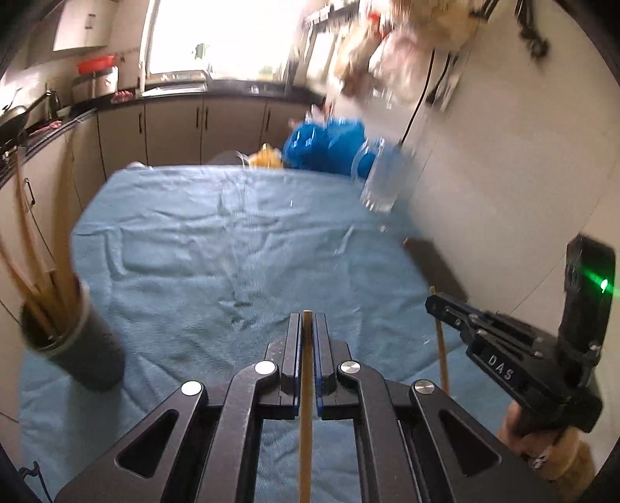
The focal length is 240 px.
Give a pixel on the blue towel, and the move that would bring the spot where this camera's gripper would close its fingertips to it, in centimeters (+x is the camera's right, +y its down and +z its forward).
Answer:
[233, 252], offset (-10.6, -4.4, 19.8)

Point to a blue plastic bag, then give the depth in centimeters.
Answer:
(326, 143), 72.2 centimeters

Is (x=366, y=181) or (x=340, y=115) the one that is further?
(x=340, y=115)

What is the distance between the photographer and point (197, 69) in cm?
128.1

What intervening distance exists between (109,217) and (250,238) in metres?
0.27

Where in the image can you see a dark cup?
(74,348)

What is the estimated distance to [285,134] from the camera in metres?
1.33

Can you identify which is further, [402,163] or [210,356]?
[402,163]

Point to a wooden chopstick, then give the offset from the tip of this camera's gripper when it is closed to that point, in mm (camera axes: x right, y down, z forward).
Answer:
[306, 445], offset (0, 68, -29)

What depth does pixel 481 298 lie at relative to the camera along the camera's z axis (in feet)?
1.46

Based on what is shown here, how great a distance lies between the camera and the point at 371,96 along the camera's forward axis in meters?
0.80

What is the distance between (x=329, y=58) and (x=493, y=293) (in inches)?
58.90

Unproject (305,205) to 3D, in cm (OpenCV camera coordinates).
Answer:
(-0.5, -10.4, 46.0)

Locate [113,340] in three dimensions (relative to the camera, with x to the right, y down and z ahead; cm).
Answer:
(-19.6, 8.3, 17.0)

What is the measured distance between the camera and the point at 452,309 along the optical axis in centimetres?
16.5

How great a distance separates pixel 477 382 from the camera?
0.25 metres

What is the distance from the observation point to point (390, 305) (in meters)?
0.33

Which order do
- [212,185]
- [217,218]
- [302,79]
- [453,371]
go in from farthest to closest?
[302,79] > [212,185] > [217,218] > [453,371]

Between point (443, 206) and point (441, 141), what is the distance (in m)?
0.19

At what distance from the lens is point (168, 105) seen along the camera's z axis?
980 mm

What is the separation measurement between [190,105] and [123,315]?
4.361 feet
